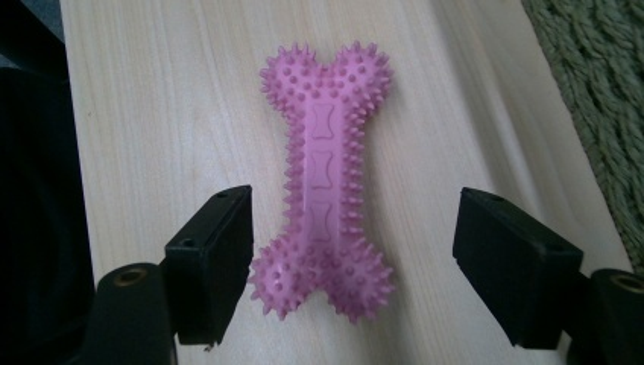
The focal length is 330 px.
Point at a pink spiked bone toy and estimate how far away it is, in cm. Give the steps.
Pixel: (327, 96)
Opposite edges: (321, 66), (321, 288)
Span in the image = 288 − 66 = 222 px
Physical span ≈ 9.3 cm
Distance from the camera = focal length × physical span / span in the image = 330 × 9.3 / 222 = 13.8 cm
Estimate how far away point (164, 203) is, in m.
0.169
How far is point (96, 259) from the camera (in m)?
0.168
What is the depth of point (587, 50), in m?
0.136
